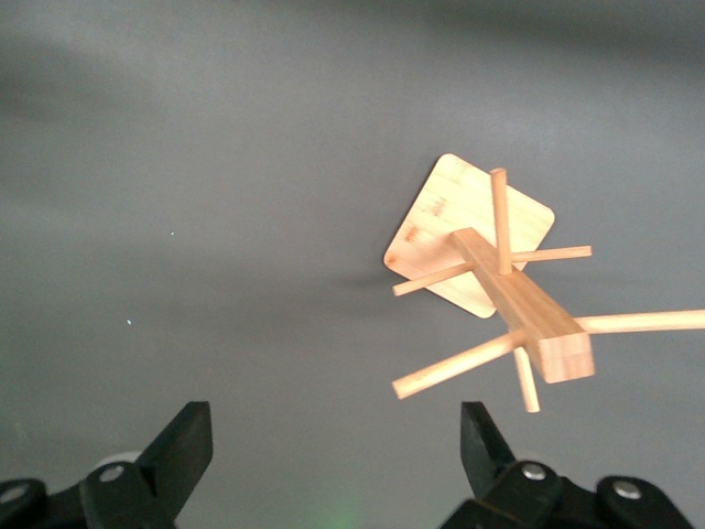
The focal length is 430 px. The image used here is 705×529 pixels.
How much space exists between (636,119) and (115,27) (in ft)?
2.09

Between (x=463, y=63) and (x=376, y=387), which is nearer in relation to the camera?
(x=463, y=63)

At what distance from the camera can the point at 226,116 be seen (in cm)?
53.3

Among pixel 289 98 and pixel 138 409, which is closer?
pixel 289 98

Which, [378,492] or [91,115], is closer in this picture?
[91,115]

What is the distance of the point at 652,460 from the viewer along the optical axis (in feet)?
1.94

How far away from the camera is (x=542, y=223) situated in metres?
0.52

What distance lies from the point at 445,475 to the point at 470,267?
14.89 inches

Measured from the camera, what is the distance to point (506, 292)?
11.43 inches

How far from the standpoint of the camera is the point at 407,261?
1.783 ft

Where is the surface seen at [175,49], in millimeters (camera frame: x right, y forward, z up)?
(-221, 519, 267)

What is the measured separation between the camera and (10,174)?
573 mm

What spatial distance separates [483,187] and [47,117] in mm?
566

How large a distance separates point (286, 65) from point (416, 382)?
0.43m

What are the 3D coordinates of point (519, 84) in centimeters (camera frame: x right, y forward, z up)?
(19.2, 49.7, 21.3)

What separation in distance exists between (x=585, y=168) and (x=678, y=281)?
0.625ft

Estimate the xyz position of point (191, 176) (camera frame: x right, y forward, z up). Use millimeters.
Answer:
(-215, 554, 116)

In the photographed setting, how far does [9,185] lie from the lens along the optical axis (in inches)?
22.72

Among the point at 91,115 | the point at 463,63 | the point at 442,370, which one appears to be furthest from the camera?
the point at 91,115

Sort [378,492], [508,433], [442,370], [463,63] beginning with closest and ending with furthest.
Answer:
[442,370] < [463,63] < [508,433] < [378,492]

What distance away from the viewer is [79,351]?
2.056 feet

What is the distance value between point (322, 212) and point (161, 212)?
0.22m

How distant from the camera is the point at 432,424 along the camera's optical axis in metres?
0.61
